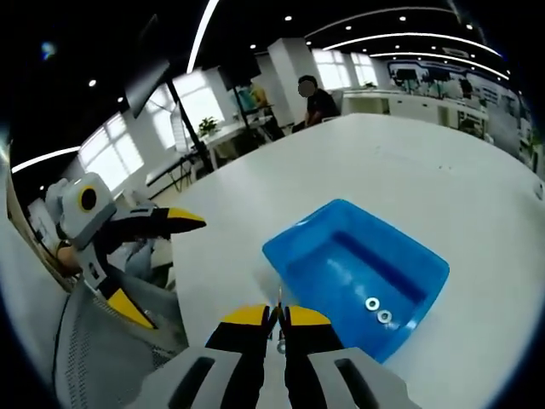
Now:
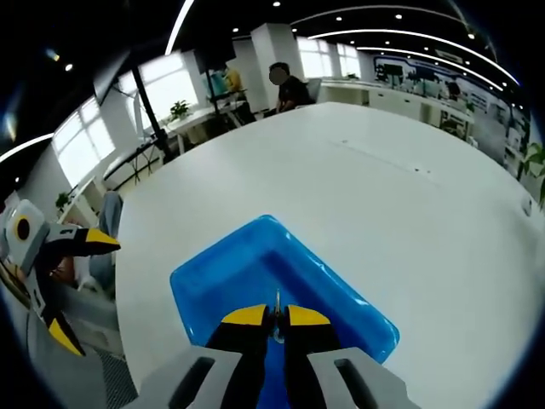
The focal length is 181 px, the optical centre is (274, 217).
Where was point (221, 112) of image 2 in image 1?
[251, 126]
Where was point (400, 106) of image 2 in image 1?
[419, 112]
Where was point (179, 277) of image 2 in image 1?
[271, 248]
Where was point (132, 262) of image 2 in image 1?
[194, 255]
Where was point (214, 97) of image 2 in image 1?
[243, 112]
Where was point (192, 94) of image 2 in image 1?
[218, 111]
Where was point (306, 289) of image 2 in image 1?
[372, 255]
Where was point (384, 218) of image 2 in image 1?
[420, 205]
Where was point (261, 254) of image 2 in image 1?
[334, 234]
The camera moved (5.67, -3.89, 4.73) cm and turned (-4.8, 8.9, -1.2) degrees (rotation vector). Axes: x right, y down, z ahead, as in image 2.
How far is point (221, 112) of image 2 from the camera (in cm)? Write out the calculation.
In image 1: (251, 126)
Lens distortion: too large to triangulate
Estimated depth ≈ 172.3 cm
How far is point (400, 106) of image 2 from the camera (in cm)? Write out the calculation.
In image 1: (419, 112)
Lens distortion: too large to triangulate
Estimated depth ≈ 149.9 cm
